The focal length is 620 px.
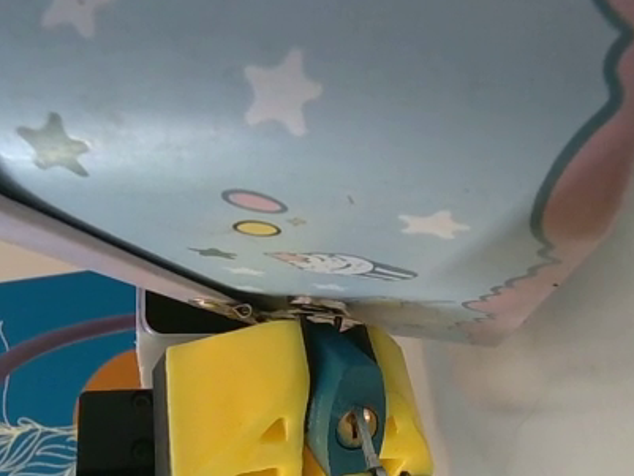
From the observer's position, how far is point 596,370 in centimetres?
20.2

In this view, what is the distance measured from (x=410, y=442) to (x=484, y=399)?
19.4 centimetres

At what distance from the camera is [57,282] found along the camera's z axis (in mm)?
795

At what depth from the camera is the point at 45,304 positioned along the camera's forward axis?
0.786m

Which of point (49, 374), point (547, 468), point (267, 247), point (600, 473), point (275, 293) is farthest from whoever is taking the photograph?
point (49, 374)

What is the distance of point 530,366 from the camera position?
9.90 inches

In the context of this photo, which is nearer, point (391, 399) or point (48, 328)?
point (391, 399)

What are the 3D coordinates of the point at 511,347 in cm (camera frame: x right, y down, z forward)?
(8.7, 4.9, 26.7)

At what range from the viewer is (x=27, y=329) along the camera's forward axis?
2.543 ft

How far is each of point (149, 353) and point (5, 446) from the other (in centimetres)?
64.3

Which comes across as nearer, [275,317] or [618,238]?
[275,317]

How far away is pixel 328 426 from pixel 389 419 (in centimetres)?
1.8

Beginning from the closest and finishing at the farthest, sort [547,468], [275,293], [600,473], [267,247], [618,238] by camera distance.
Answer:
1. [267,247]
2. [275,293]
3. [618,238]
4. [600,473]
5. [547,468]

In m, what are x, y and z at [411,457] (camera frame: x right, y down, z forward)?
(0.021, 0.048, 0.130)

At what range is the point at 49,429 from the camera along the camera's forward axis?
0.745 meters

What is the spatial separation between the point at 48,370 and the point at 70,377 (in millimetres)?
26

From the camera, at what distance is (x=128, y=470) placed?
17.1cm

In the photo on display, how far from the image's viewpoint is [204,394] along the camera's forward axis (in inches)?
4.93

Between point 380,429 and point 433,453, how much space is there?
1.024 feet

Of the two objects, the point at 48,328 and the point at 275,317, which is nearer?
the point at 275,317

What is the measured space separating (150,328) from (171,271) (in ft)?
0.345

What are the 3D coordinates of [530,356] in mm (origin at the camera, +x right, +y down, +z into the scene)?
(90, 50, 250)

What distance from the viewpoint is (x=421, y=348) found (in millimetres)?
403
